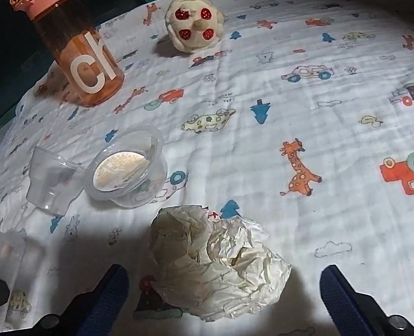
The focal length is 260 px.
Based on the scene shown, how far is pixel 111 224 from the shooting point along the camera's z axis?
0.636ft

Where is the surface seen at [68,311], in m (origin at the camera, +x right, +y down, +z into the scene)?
(-0.049, 0.048, 0.071)

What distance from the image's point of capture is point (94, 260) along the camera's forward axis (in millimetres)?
178

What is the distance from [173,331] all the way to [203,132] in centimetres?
15.8

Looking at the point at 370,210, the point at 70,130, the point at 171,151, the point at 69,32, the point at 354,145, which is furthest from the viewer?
the point at 70,130

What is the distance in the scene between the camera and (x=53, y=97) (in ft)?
1.539

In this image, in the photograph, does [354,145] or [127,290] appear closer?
[127,290]

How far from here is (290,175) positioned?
0.554 ft

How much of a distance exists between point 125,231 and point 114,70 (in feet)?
0.816

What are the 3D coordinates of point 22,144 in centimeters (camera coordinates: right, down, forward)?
(-33.9, -5.3, 39.1)

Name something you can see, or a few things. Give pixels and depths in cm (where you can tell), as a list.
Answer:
- printed cloth (349, 177): 15.3 cm
- box (2, 257)

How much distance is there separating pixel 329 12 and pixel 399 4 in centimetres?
17.6

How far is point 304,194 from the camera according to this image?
0.513 feet

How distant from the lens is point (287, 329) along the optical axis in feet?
0.358

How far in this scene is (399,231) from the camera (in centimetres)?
11.8

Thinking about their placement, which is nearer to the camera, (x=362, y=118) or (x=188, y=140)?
(x=362, y=118)

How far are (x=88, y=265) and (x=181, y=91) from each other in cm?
20.1

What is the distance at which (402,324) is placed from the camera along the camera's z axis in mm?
55
